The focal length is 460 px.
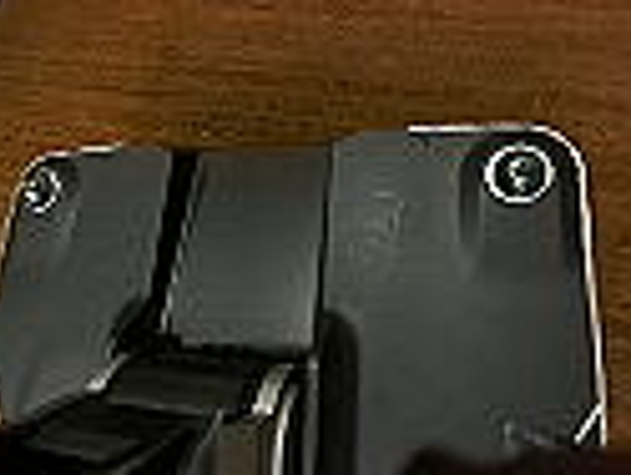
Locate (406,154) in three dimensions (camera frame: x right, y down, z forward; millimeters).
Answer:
(89, -82, 450)

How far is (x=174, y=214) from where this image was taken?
1.713 feet

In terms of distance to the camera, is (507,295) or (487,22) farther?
(487,22)

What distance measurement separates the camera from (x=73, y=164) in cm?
55.8

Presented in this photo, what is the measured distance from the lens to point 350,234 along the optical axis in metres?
0.444

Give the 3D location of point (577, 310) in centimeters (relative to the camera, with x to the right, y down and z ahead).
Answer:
(21.9, 6.1, 38.8)

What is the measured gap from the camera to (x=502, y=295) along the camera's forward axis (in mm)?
403

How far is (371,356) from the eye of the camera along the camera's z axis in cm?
40.9

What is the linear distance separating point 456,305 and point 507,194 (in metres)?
0.109

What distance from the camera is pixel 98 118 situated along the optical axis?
34.30 inches

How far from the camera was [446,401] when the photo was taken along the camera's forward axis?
392 millimetres

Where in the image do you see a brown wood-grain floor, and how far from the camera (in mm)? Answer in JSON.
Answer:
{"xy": [254, 73], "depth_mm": 795}

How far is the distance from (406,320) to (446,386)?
0.064 metres

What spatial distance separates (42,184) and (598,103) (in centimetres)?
74.8

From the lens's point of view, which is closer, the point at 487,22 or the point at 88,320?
the point at 88,320

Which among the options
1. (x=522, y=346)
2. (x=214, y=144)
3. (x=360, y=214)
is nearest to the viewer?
(x=522, y=346)

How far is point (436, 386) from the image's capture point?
1.301 ft

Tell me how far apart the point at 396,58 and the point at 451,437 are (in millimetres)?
576
